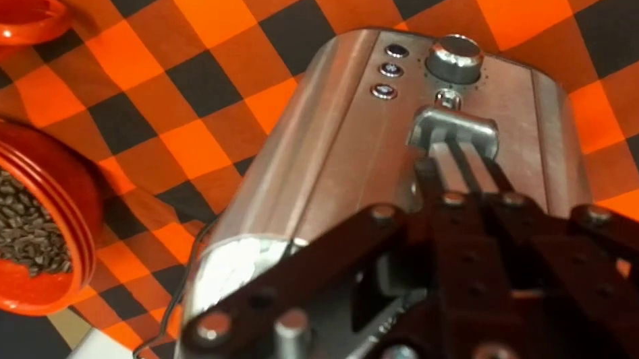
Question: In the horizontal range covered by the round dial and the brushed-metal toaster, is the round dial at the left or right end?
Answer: right

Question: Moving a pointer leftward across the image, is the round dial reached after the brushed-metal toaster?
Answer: no

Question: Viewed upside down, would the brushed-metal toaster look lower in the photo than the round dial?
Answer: no

